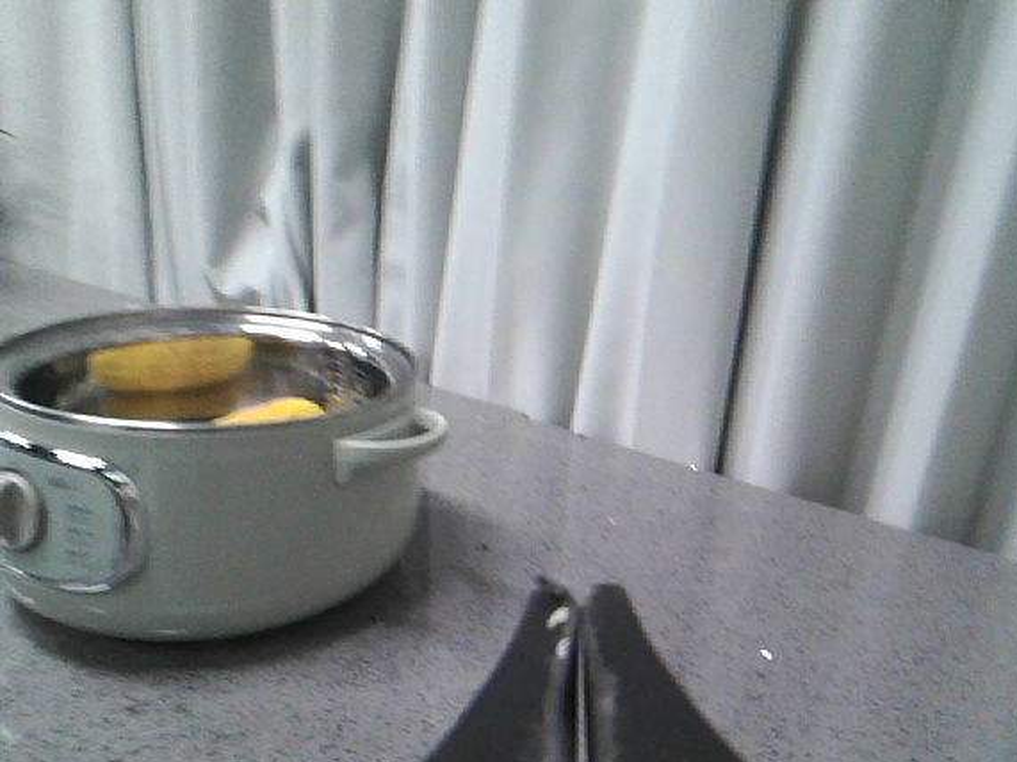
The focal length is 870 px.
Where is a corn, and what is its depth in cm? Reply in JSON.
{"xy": [196, 360], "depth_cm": 60.4}
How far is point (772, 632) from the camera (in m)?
0.550
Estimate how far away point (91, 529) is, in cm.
41.6
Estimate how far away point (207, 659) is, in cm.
46.4
